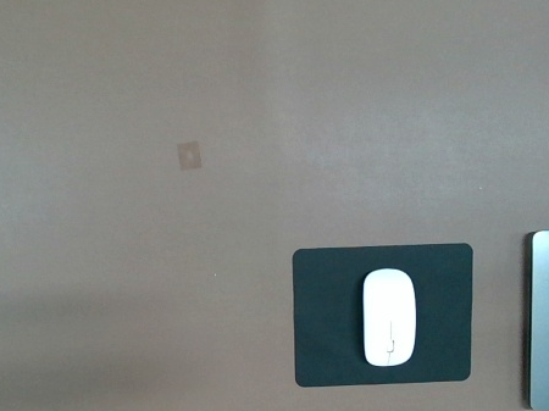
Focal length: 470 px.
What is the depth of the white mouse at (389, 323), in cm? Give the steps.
True size ≈ 11.0 cm
Opposite edges: (389, 268), (389, 365)
Apparent size = 365 − 268 = 97 px
Distance from the camera = focal length × true size ÷ apparent size = 470 × 11.0 ÷ 97 = 53.3 cm
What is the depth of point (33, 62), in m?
0.52
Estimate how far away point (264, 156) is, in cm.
52.7
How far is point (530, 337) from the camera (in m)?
0.55
